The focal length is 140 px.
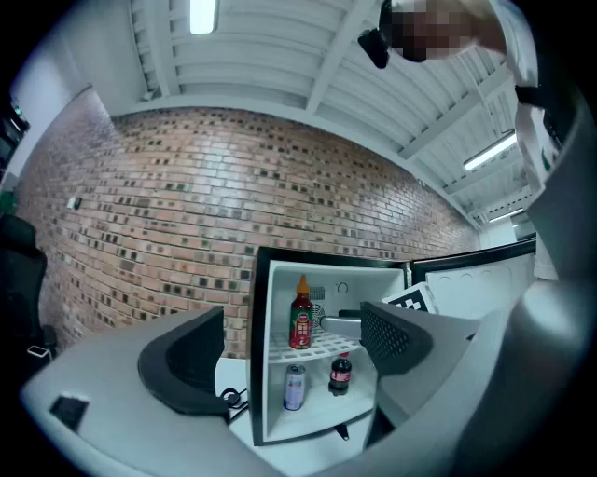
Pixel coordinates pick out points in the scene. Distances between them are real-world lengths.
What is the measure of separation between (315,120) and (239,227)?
1317 mm

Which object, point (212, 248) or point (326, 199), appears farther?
point (326, 199)

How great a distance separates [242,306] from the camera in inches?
24.49

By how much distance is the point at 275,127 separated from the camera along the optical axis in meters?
0.99

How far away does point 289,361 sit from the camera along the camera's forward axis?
9.12 inches

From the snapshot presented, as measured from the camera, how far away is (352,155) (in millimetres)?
1177

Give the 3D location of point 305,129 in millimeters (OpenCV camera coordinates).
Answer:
(84, -954, 1084)

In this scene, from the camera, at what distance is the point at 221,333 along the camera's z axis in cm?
7.0

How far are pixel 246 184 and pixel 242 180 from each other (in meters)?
0.04

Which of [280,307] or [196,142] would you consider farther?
[196,142]

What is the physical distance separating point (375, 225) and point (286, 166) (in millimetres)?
801

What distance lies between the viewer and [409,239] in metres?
1.13

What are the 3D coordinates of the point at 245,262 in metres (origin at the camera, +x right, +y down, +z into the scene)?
(-0.254, 0.133, 0.682)

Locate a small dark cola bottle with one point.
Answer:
(340, 373)

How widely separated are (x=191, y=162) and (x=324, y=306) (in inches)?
42.63

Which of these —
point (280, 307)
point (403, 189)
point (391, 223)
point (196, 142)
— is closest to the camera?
point (280, 307)

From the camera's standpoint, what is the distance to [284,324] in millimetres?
403

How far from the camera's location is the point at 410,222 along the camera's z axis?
3.967 ft
